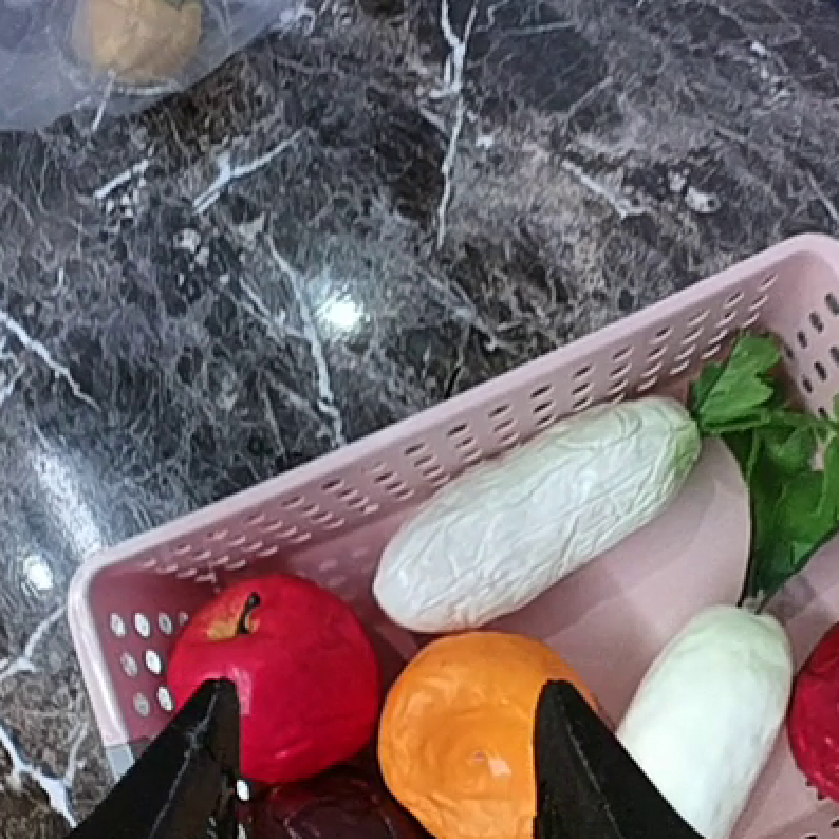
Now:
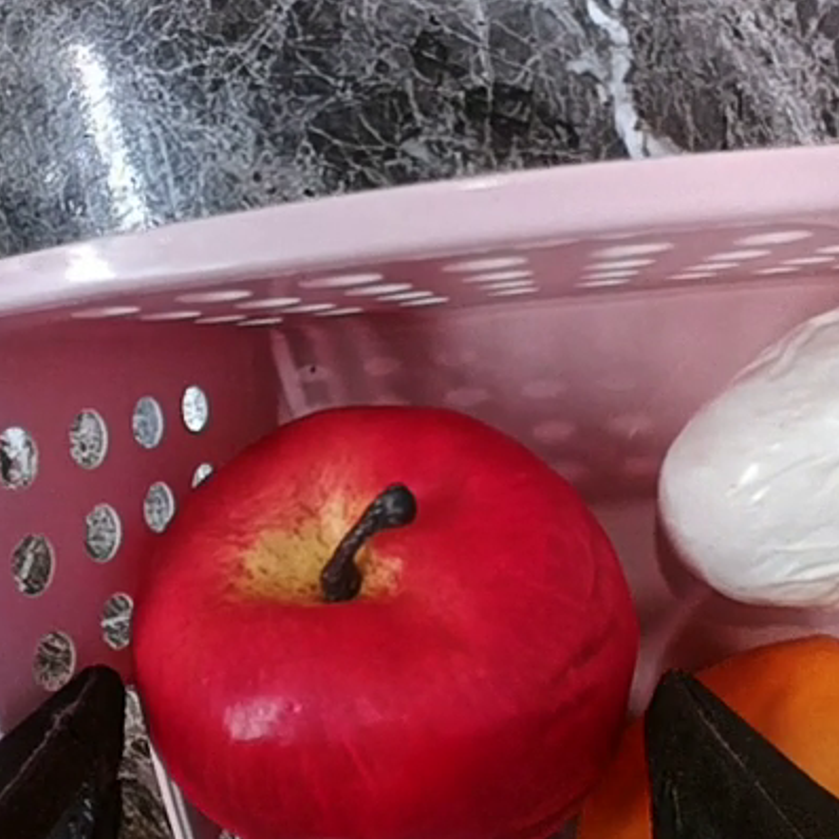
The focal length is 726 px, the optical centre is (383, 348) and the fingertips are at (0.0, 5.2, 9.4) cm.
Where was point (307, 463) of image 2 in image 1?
[229, 598]
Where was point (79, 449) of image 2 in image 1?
[139, 627]
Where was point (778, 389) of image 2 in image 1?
[401, 535]
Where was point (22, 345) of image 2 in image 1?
[114, 584]
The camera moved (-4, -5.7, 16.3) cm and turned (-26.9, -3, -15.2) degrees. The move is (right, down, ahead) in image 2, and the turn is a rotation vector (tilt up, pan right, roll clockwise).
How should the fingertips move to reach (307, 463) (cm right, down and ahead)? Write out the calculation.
Same point in image 1: (229, 598)
Lens distortion: too large to triangulate
Depth by eye ≈ 9.9 cm
Right of the camera = (x - centre x) × depth / focal length = (307 - 383) × 9.9 / 726 = -1.0 cm
Down from the camera = (y - centre y) × depth / focal length = (463 - 348) × 9.9 / 726 = 1.6 cm
From the fingertips = (right, down, depth) - fingertips = (-1.0, 1.6, 9.9) - (0.0, 5.2, 9.4) = (-1.0, -3.6, 0.5) cm
If I closed now, would that point be between the fingertips? no
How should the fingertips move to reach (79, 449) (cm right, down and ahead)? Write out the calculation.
Same point in image 1: (139, 627)
Lens distortion: too large to triangulate
Depth by eye ≈ 9.8 cm
Right of the camera ≈ -4.4 cm
Down from the camera ≈ 1.5 cm
From the fingertips = (right, down, depth) - fingertips = (-4.4, 1.5, 9.8) - (0.0, 5.2, 9.4) = (-4.4, -3.7, 0.4) cm
If I closed now, would that point be between the fingertips? no
